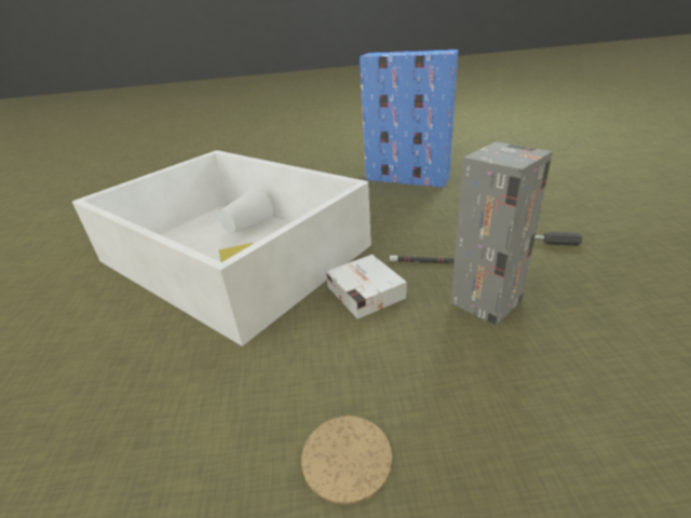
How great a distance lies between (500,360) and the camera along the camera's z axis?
1.544ft

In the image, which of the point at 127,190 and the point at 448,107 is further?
the point at 448,107

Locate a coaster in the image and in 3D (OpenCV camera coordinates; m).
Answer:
[347,460], at (0.002, 0.190, 0.377)

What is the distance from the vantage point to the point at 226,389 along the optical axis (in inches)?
18.31

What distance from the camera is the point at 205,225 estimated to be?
831 millimetres

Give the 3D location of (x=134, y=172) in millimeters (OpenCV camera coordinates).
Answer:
(-618, -255, 1173)

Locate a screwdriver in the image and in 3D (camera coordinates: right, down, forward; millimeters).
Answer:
(560,239), at (356, -33, 662)

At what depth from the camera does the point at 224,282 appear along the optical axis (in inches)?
18.46

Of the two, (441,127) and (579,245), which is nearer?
(579,245)

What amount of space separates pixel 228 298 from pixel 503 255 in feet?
1.08

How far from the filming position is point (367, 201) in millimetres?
670

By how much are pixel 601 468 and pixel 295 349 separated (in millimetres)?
339

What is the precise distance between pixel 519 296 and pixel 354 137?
911mm

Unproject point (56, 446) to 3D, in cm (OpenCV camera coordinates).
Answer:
(-30.1, 19.5, 41.7)

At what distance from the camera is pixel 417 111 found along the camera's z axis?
0.85m

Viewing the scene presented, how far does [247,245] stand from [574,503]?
1.672ft

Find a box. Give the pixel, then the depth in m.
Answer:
(408, 116), 0.863 m

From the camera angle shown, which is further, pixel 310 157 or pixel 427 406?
pixel 310 157

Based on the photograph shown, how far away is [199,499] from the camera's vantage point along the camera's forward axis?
36.1 centimetres

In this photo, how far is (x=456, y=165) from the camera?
1.03m
